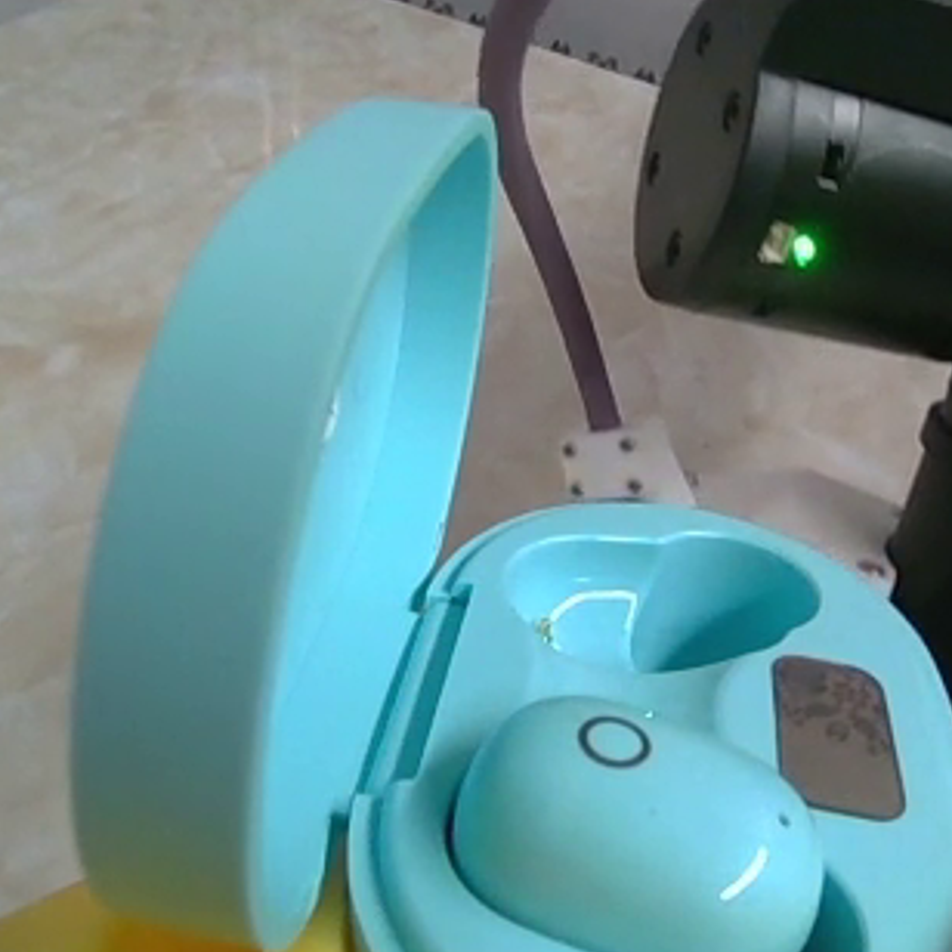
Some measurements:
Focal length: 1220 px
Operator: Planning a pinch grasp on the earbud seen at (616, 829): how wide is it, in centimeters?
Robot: ~1.3 cm
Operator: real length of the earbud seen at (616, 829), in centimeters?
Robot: ~2.1 cm
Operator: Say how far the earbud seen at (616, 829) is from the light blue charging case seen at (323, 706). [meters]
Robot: ~0.023 m
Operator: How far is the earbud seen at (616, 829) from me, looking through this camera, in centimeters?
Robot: ~6.4 cm
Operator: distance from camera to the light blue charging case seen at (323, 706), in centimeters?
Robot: ~7.6 cm
